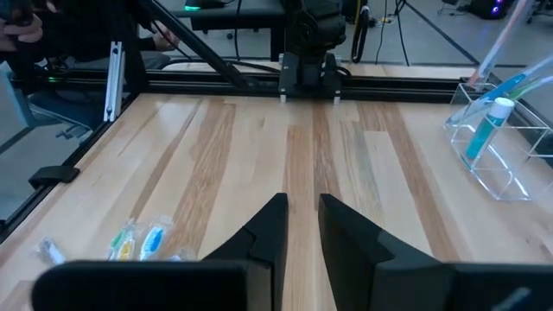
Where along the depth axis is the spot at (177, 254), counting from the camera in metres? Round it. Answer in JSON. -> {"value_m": 0.31}
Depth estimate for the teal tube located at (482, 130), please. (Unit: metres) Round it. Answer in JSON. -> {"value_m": 0.41}
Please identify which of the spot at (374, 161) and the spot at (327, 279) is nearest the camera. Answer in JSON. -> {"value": "spot at (327, 279)"}
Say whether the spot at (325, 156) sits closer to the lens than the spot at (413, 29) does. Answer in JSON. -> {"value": true}
